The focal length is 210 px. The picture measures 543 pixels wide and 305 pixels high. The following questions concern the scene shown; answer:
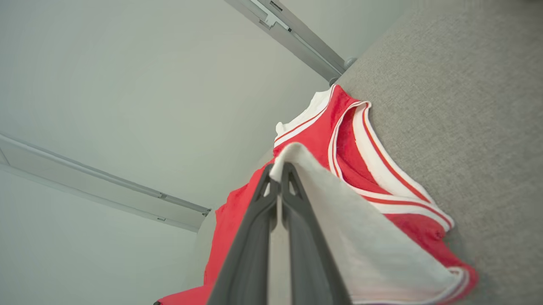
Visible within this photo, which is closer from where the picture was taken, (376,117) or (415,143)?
(415,143)

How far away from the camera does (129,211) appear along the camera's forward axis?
101.6 centimetres

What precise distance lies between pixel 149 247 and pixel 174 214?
0.651ft

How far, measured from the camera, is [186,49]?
0.605 metres

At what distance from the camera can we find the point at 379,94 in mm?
239

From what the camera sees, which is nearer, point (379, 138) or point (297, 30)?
point (379, 138)

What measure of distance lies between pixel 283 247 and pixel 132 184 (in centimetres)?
109.3

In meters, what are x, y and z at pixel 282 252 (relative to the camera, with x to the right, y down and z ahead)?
(0.015, 0.125, 0.257)

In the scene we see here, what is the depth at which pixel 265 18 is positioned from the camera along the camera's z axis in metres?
0.545

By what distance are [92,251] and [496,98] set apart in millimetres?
1256

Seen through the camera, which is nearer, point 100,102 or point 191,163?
point 100,102

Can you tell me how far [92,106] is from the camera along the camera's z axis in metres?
0.750

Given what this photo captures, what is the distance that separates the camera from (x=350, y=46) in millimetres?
580

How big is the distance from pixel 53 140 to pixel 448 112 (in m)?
1.301

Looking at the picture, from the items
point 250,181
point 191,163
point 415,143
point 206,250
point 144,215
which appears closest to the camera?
point 415,143

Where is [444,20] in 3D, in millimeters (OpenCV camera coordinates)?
(183, -140, 211)

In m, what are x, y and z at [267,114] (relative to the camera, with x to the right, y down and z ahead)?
(-0.012, -0.133, 0.746)

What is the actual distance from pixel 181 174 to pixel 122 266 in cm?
46.0

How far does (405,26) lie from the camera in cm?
26.7

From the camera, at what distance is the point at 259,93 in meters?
0.692

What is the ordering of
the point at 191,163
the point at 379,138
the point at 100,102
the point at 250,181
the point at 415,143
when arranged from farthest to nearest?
the point at 191,163
the point at 100,102
the point at 250,181
the point at 379,138
the point at 415,143

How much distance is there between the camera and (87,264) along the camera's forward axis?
82.7 centimetres

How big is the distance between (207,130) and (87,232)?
2.345 ft
